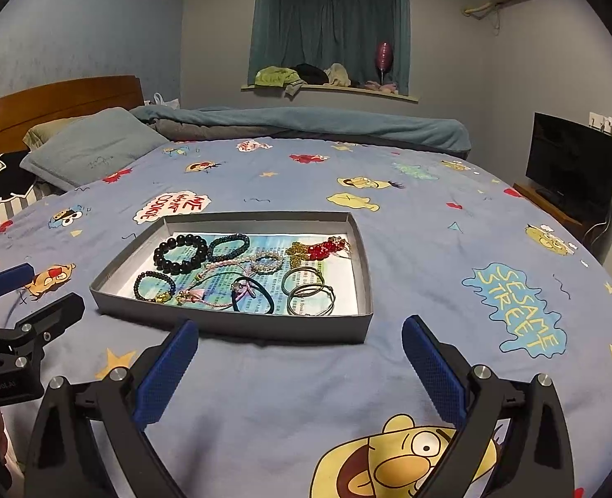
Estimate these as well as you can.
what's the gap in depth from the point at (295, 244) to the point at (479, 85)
132 cm
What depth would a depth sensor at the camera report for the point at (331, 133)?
111 cm
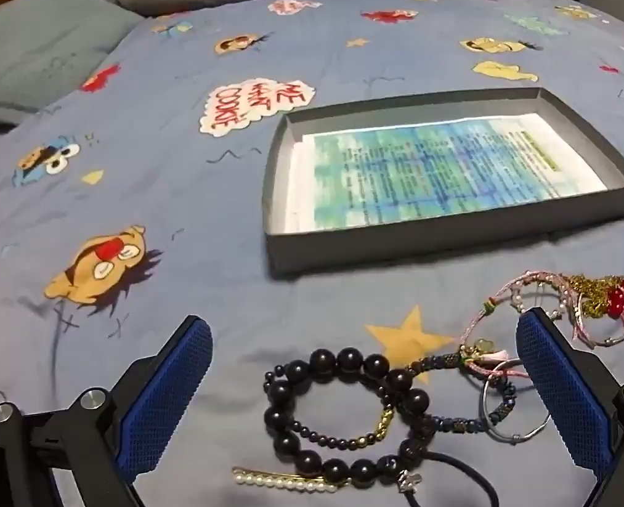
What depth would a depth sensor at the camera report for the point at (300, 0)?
88 cm
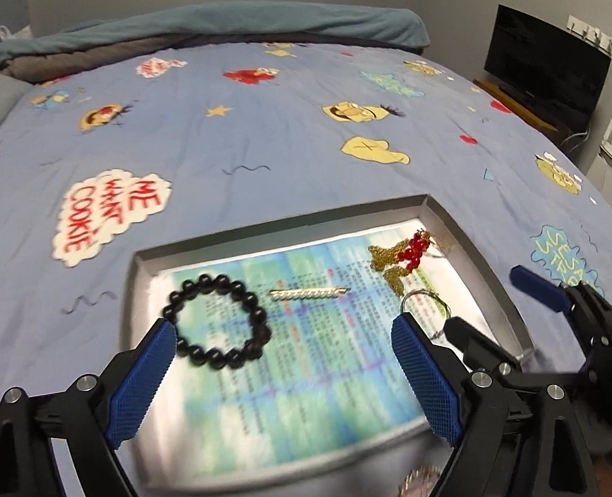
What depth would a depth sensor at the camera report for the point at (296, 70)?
63 cm
